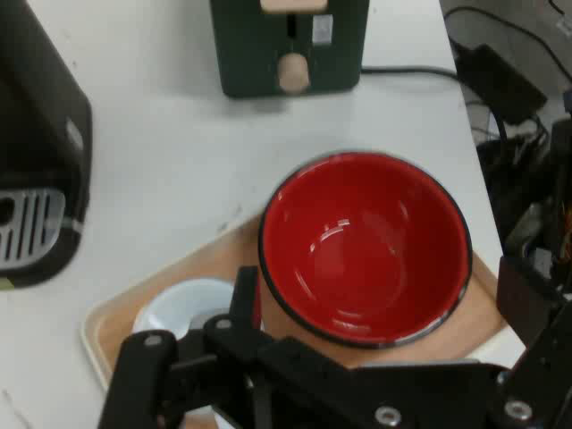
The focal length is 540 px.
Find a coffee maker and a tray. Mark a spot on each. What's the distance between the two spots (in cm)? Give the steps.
Coffee maker: at (41, 161), depth ≈ 44.4 cm
Tray: at (111, 322), depth ≈ 43.3 cm
Offset across the image ≈ 14.3 cm
Depth offset = 44.4 − 43.3 = 1.1 cm
Distance = √(offset across the image² + depth offset²) = √(14.3² + 1.1²) = 14.3 cm
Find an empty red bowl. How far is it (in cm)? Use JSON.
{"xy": [364, 246], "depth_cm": 45.1}
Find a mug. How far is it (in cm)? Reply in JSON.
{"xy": [182, 308], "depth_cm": 41.3}
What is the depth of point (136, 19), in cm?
57.9
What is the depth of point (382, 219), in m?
0.450
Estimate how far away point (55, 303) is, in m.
0.441
